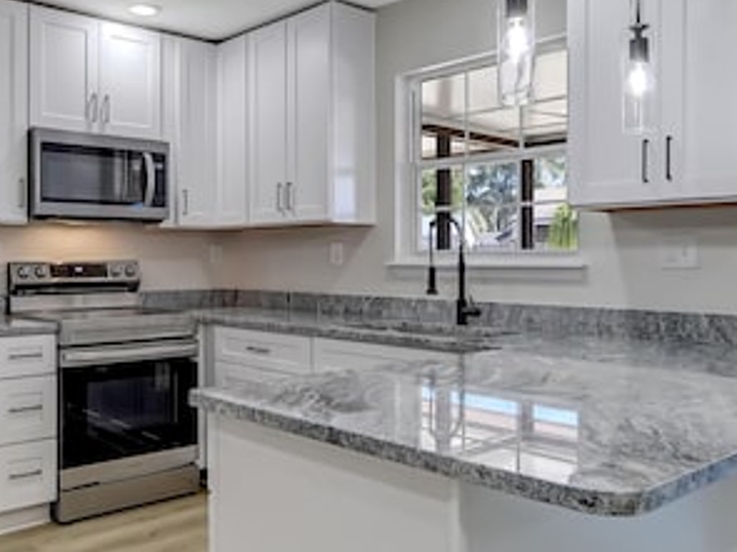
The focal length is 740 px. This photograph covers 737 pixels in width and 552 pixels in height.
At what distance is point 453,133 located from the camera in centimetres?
364

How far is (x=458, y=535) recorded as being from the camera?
114 cm

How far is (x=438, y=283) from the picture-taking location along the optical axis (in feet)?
11.7

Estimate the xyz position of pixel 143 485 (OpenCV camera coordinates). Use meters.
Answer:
(-1.07, 0.99, 3.38)

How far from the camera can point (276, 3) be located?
3.61m

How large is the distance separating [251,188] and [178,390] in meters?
1.15

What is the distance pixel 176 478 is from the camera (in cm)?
351

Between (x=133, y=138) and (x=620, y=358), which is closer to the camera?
(x=620, y=358)

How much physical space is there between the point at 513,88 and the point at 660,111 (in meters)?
1.04

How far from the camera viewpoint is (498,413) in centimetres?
143

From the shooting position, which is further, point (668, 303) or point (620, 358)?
point (668, 303)

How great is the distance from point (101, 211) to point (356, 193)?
1.28 m

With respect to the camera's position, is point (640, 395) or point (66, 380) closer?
point (640, 395)

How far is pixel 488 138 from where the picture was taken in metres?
3.54

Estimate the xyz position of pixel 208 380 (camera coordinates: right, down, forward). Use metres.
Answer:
(-0.82, 0.54, 3.70)

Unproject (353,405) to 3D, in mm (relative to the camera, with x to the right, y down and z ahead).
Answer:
(-38, 245, 1428)

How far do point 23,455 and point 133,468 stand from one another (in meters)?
0.53

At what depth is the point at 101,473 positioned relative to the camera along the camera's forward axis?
3229 mm

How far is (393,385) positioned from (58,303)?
2662 mm

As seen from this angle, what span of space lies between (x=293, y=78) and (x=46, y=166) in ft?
4.31

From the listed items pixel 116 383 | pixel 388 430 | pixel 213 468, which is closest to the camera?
pixel 388 430

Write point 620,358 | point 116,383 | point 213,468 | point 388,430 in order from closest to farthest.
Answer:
point 388,430, point 213,468, point 620,358, point 116,383

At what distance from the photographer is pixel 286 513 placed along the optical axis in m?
1.42
